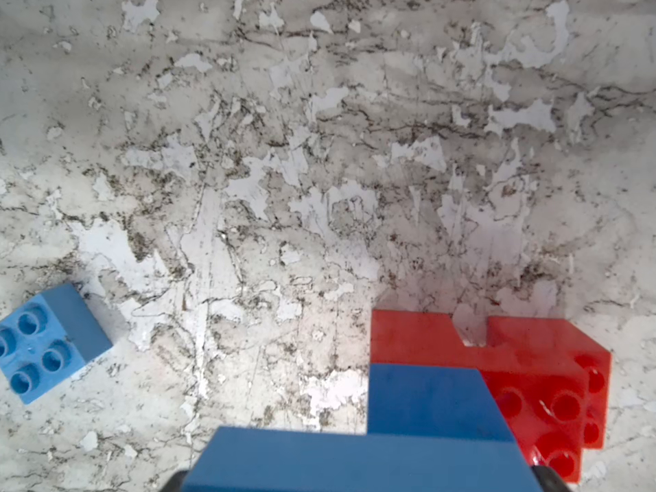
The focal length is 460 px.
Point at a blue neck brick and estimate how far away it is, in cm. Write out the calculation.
Position in the image: (427, 398)
Edge pixels: (368, 398), (497, 405)
Apparent span = sqrt((497 - 368)^2 + (405 - 398)^2) = 129 px
True span: about 3.0 cm
Distance from the camera = focal length * true span / apparent span = 460 * 3.0 / 129 = 10.7 cm
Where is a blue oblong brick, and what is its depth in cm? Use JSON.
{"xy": [363, 469], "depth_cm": 7.2}
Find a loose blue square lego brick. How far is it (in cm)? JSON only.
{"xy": [47, 341], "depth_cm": 18.0}
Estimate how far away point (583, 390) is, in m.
0.129
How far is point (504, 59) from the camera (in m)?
0.170
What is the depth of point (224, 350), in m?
0.196
